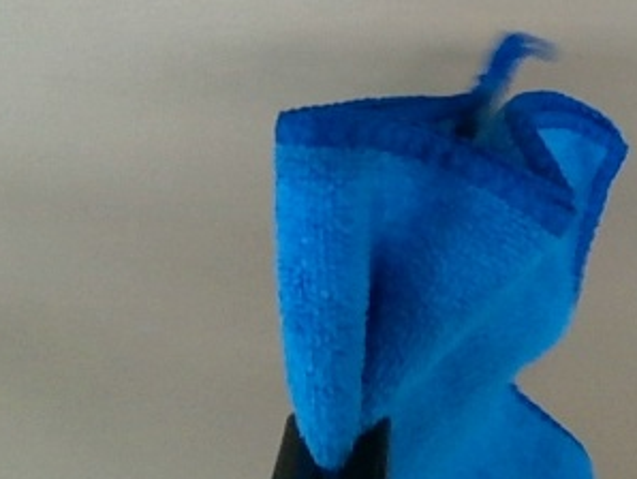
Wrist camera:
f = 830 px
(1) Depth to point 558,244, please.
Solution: 0.156 m
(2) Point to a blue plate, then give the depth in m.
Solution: I don't see the blue plate anywhere in the frame.
